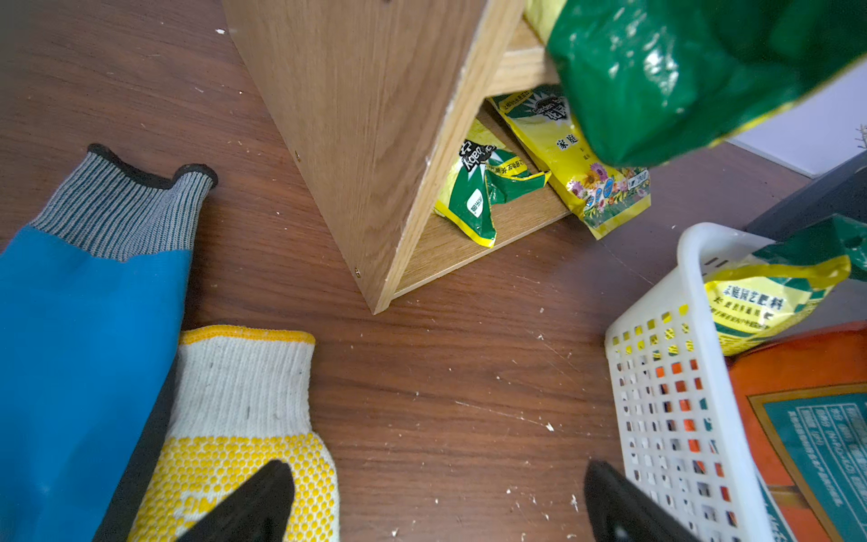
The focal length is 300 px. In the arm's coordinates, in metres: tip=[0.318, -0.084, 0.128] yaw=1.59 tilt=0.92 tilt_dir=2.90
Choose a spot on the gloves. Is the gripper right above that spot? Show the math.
Gloves: at (243, 399)
Going straight down, the gripper lands at: (375, 442)
Offset right in the image ≈ -0.079 m
Offset up in the image ≈ 0.022 m
Image right, in the arm's axes = (cos(yaw), sin(yaw)) = (cos(1.59), sin(1.59)) = (-0.019, 1.000)
Image up, in the arm's axes = (-sin(yaw), cos(yaw)) = (-1.000, -0.019)
Move = offset right × image right + offset up × image up = -0.079 × (-0.019, 1.000) + 0.022 × (-1.000, -0.019) = (-0.020, -0.079) m
Goal = tip + move = (0.318, -0.084) + (-0.020, -0.079) = (0.298, -0.163) m
Distance to move = √((-0.020)² + (-0.079)²) = 0.081 m
Lined up (within 0.02 m)? 0.081 ≥ 0.02, so no
